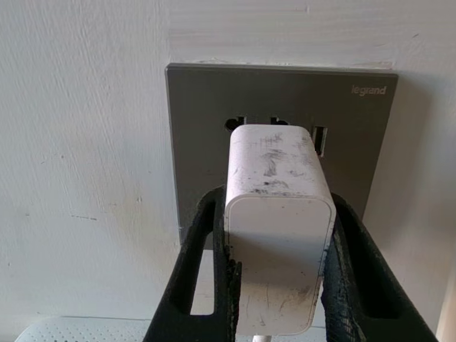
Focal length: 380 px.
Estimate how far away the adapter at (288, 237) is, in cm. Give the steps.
Actual size: about 3.0 cm
Opposite edges: (226, 237), (331, 237)
Size in the image = 331 - 226 = 105 px
Distance = focal length * actual size / size in the image = 380 * 3.0 / 105 = 10.9 cm
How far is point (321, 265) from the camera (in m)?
0.11
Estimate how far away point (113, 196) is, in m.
0.20
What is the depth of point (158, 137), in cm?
17.7
